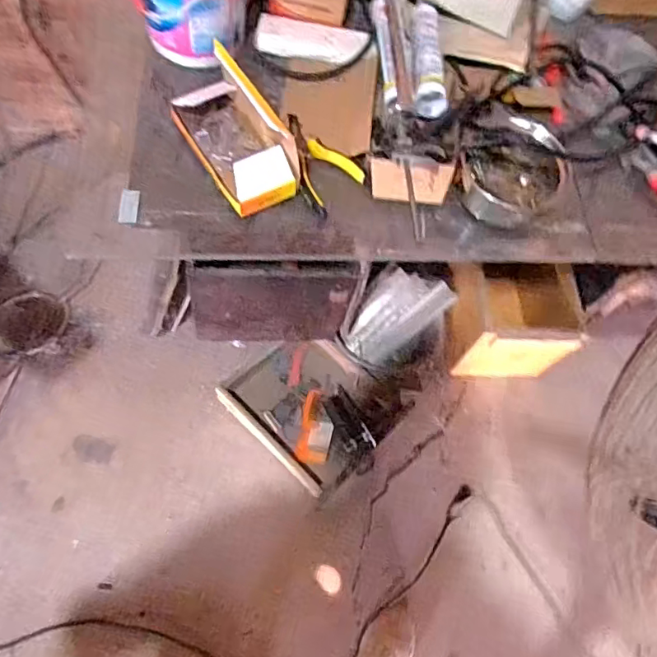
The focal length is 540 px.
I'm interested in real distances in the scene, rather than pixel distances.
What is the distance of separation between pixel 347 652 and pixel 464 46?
1.336 meters

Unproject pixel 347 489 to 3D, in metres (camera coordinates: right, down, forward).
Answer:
(0.049, 0.429, 1.427)

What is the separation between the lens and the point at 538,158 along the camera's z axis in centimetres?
84.9

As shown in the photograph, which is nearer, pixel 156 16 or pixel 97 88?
pixel 156 16

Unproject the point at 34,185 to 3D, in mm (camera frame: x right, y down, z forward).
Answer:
(-925, -448, 1690)

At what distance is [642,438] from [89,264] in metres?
1.636

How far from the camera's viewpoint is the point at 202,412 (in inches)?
59.21

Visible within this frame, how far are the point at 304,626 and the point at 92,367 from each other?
0.888m

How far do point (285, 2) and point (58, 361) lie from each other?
1.126 m

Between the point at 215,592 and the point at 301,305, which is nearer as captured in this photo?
the point at 301,305

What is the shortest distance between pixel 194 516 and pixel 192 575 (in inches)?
5.58

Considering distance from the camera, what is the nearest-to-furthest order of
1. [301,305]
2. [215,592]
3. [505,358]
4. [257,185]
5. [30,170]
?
[257,185] → [301,305] → [215,592] → [505,358] → [30,170]

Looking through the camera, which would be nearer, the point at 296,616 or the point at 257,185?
the point at 257,185

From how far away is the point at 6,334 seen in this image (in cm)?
149.1

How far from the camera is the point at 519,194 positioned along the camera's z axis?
836 mm

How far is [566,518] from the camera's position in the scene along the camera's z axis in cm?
145.8

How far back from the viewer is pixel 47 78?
145.7 cm

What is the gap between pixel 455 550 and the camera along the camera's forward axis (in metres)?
1.375

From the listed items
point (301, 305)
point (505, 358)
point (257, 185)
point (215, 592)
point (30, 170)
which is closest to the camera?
point (257, 185)

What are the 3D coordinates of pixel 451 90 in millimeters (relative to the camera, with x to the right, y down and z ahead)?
(203, -393, 887)

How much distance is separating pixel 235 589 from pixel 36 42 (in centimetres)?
148.3

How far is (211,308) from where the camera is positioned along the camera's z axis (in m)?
1.217

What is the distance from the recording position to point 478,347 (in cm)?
155.5
